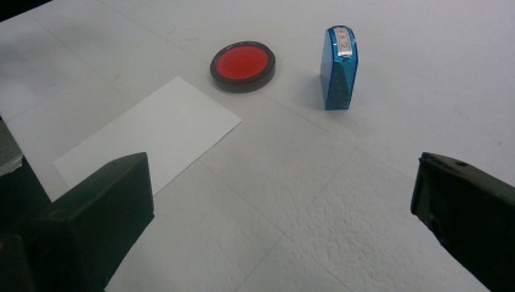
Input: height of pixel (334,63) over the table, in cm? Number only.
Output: 5
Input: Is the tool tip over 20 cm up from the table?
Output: no
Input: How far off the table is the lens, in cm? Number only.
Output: 19
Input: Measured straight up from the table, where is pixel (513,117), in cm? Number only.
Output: 0
